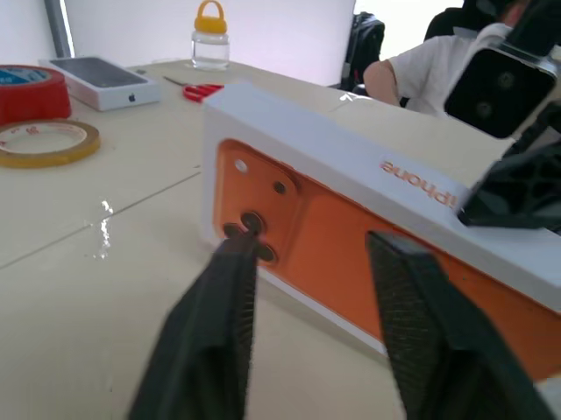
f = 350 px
Point <539, 94> appears at a camera distance of 17.0 centimeters.
Point <68, 178> appears at a camera distance of 31.5 centimeters.
Point <73, 89> appears at a camera distance of 48.1 centimeters.
Point <448, 290> appears at a camera distance of 6.9 centimeters.
Point <200, 38> appears at a camera distance of 68.6 centimeters.
Point <91, 258> appears at a camera distance of 23.3 centimeters.
The estimated distance from point <448, 290> to point <91, 258> is 23.1 centimeters.
Along the camera's viewing axis, point <356, 355> is 19.0 centimeters out.
